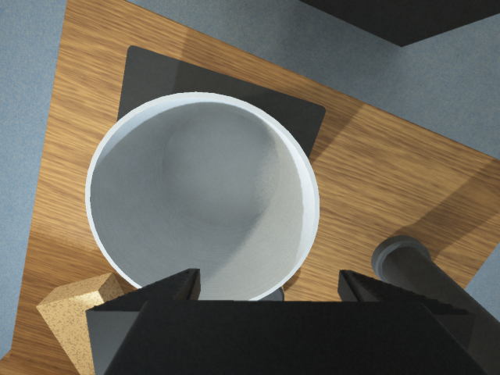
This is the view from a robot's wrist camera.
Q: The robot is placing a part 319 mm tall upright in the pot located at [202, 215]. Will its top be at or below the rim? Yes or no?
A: no
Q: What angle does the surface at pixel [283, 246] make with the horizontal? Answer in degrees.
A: 88
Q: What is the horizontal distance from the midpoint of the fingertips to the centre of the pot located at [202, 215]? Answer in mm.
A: 60
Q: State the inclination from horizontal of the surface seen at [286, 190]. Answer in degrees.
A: 79
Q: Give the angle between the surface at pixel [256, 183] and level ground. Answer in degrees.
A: 0
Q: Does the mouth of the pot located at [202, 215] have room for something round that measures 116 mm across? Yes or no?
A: yes
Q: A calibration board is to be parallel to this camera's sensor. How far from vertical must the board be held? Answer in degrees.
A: 72
